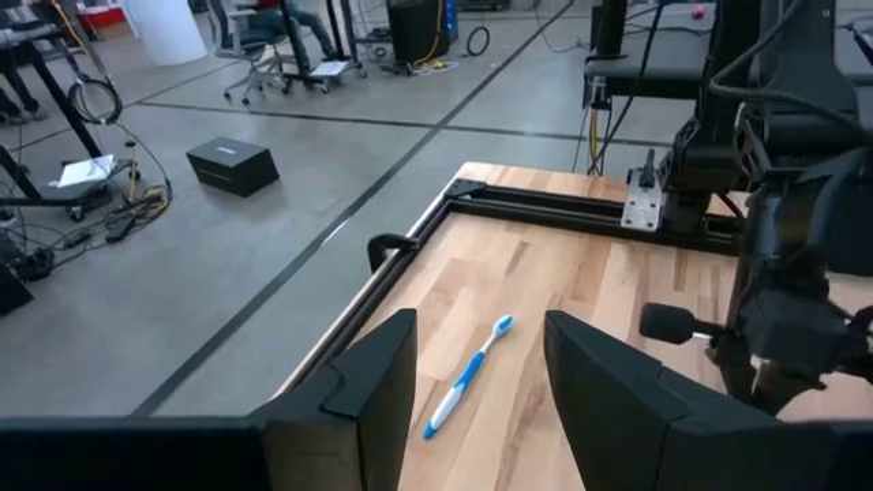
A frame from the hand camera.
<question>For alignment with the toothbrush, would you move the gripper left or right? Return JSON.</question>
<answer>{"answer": "right"}</answer>
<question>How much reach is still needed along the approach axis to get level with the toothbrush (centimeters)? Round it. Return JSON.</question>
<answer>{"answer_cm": 38}</answer>
